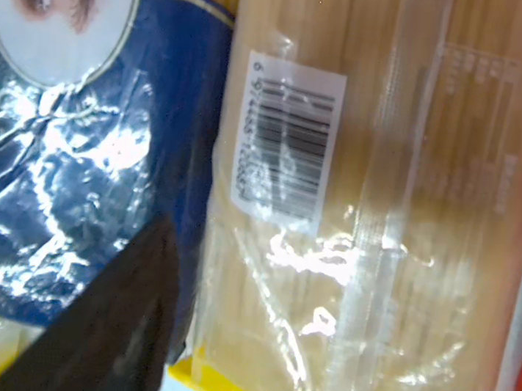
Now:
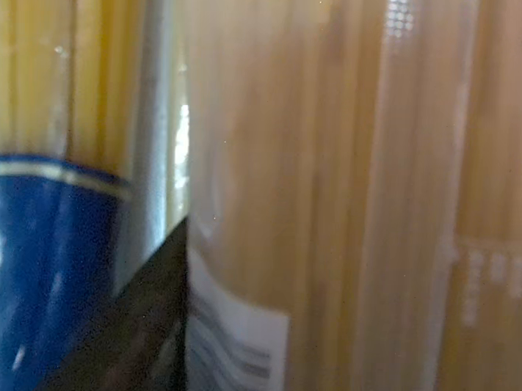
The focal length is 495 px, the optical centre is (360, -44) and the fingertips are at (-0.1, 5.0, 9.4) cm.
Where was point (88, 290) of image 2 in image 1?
[212, 84]
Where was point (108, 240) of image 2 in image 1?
[226, 55]
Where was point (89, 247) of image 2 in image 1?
[214, 55]
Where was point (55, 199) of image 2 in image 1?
[199, 20]
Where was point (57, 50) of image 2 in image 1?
out of view
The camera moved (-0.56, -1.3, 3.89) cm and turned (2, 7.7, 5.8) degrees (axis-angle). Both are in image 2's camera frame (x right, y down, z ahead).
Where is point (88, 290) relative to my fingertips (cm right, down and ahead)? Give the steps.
Same point in image 1: (212, 84)
Lens distortion: small
With the camera's turn undone = (212, 84) rotated by (-2, -7.7, -5.8) degrees = (150, 128)
Shift in y = 128 - 290 = -162 px
Pixels from centre = 128 - (-44) = 172 px
Depth = (focal length * move down - pixels from centre * move ahead) / shift = (495 * (-1.3) - 172 * 3.89) / (-162) = (-643.5 - 669.08) / (-162) = -1312.58 / (-162) = 8.1 cm
Right of the camera ~ -4.4 cm
Down from the camera ~ 5.1 cm
From the fingertips = (right, down, depth) - fingertips = (-4.4, 5.1, 8.1) - (-0.1, 5.0, 9.4) = (-4.3, 0.1, -1.3) cm
If I closed now, would that point be between the fingertips? maybe
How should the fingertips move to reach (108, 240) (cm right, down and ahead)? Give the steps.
Same point in image 1: (226, 55)
Lens distortion: small
With the camera's turn undone = (226, 55) rotated by (-2, -7.7, -5.8) degrees = (163, 95)
Shift in y = 95 - 240 = -145 px
Pixels from centre = 95 - (-44) = 139 px
Depth = (focal length * move down - pixels from centre * move ahead) / shift = (495 * (-1.3) - 139 * 3.89) / (-145) = (-643.5 - 540.71) / (-145) = -1184.21 / (-145) = 8.2 cm
Right of the camera ~ -4.1 cm
Down from the camera ~ 4.4 cm
From the fingertips = (right, down, depth) - fingertips = (-4.1, 4.4, 8.2) - (-0.1, 5.0, 9.4) = (-4.0, -0.6, -1.2) cm
If I closed now, would that point be between the fingertips? maybe
